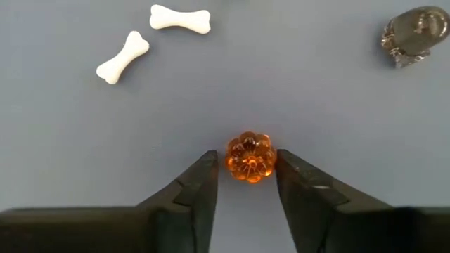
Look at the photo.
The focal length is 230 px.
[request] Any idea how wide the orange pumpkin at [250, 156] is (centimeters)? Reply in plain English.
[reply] roughly 2.2 centimeters
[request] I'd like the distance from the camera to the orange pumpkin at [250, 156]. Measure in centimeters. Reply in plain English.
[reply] The depth is 9.8 centimeters.
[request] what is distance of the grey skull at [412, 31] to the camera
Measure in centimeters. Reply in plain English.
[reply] 8.7 centimeters.
